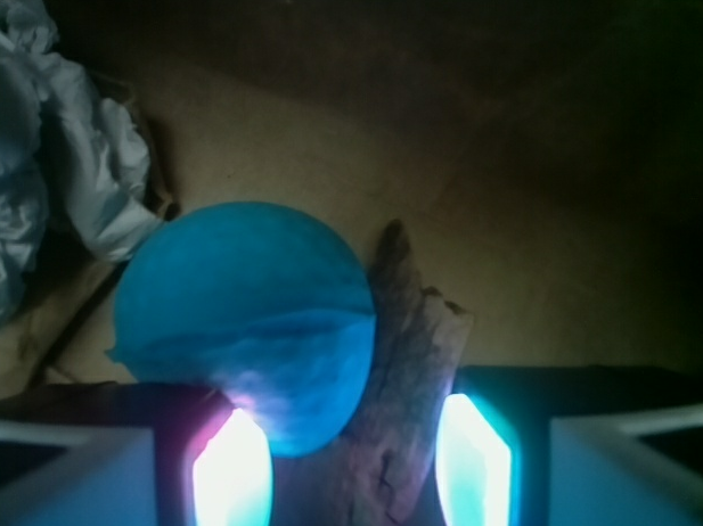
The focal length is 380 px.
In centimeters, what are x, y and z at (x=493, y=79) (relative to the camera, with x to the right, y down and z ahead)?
(2.5, -3.2, 6.5)

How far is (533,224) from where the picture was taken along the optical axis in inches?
3.13

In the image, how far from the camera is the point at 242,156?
2.95 inches

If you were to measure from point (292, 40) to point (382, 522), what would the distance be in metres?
0.094

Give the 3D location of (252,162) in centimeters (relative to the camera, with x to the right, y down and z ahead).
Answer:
(-2.0, -2.0, 7.5)

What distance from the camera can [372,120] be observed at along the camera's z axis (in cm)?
7.5

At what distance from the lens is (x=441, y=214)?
7.9 centimetres

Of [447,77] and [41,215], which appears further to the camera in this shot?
[447,77]

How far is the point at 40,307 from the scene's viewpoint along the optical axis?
0.204 ft

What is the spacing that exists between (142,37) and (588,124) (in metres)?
0.085

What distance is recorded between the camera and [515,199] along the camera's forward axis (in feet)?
0.257

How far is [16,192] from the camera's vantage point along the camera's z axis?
0.135 feet

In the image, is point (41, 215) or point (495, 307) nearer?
point (41, 215)

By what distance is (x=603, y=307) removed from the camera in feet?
0.269

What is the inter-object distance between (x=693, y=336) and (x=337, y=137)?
93 millimetres

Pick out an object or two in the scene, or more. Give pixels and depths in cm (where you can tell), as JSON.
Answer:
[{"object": "paper wad", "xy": [45, 151], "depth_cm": 4.5}, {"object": "wood chip", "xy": [400, 393], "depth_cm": 7.4}, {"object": "ball", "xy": [246, 317]}]
